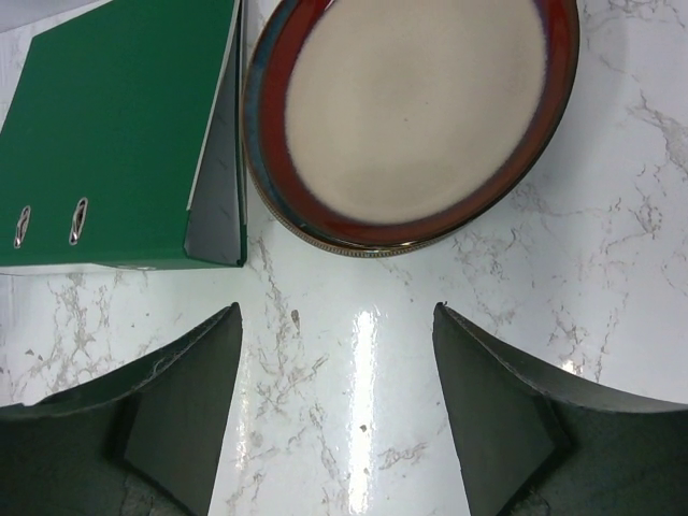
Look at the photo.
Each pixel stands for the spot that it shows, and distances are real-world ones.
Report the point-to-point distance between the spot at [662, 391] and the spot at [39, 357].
0.573 m

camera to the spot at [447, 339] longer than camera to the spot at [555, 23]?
No

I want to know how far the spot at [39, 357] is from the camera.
0.469 m

